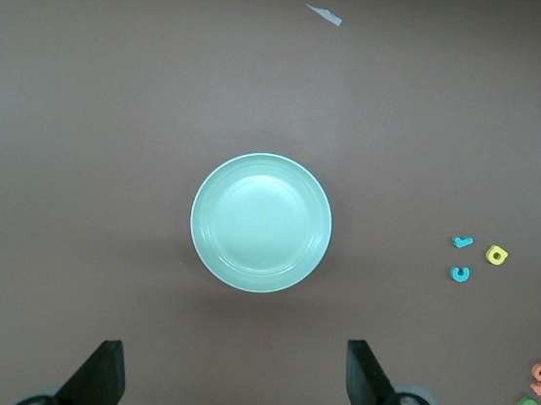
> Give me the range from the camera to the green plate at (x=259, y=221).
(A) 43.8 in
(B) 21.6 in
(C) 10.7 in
B
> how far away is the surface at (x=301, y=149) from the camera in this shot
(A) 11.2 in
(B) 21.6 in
B
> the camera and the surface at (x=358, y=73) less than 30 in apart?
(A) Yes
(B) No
A
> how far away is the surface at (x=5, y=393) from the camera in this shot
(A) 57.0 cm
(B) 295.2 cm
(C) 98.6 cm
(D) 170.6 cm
A
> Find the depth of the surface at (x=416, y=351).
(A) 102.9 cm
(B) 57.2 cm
B
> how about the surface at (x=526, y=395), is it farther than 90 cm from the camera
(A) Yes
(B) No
B
